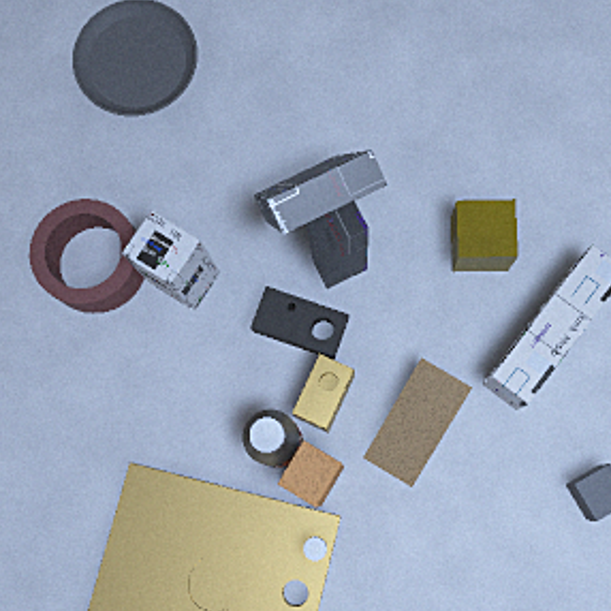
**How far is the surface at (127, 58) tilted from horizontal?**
approx. 0°

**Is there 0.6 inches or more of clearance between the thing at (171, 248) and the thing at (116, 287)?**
nope

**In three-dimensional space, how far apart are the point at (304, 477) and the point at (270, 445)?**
approx. 1.8 inches

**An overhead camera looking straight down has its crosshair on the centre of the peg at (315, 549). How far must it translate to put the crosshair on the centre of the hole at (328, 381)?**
approx. 6.1 inches

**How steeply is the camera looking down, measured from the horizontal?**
approx. 78°

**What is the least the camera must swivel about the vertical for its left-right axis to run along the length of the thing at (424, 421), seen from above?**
approx. 59°

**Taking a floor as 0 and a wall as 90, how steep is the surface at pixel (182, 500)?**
approx. 0°

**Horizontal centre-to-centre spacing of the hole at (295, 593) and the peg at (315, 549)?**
approx. 1.8 inches

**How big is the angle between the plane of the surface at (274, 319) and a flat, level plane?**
approx. 0°

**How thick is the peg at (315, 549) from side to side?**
approx. 0.8 inches

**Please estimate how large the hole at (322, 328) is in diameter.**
approx. 0.9 inches

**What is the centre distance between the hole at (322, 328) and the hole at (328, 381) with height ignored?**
approx. 2.3 inches

